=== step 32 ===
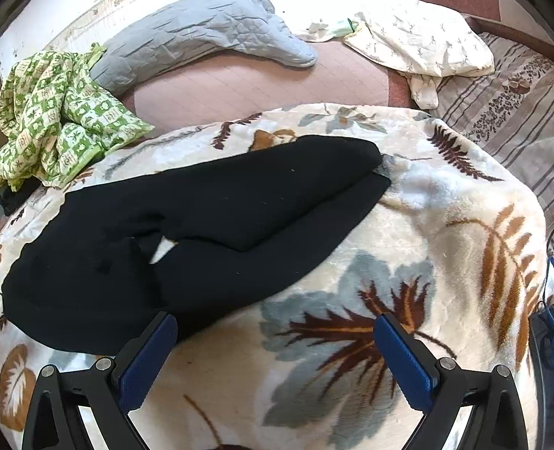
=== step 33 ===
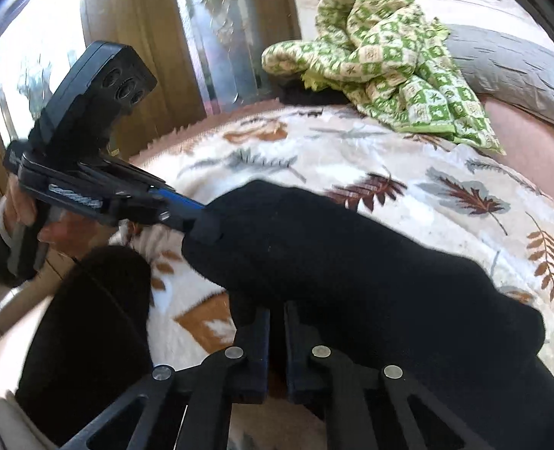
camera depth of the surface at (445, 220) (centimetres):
22
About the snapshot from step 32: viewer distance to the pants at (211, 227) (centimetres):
20
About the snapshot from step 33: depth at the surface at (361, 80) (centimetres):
45
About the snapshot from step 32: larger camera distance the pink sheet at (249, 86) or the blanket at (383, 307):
pink sheet
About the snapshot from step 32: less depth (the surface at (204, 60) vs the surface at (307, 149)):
surface at (307, 149)
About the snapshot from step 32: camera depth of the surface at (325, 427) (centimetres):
10
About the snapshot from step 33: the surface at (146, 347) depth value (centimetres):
16
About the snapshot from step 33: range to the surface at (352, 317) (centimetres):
12
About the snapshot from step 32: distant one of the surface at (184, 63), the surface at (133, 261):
surface at (184, 63)
